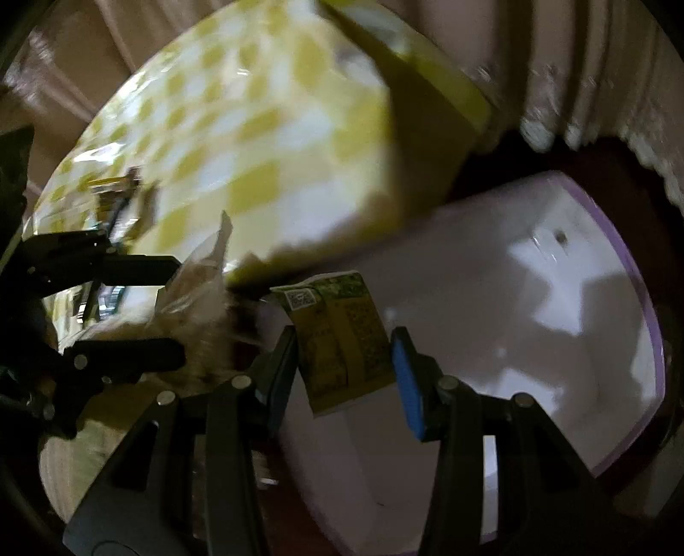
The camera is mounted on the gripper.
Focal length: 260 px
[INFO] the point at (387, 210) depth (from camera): 17.6 cm
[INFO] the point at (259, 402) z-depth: 6.8 cm
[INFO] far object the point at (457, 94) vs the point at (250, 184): The point at (457, 94)
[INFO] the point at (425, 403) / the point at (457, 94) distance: 36.6 cm
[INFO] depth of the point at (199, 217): 23.4 cm
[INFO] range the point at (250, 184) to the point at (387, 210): 13.5 cm
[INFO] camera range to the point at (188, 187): 26.7 cm
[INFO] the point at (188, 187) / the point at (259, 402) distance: 29.3 cm
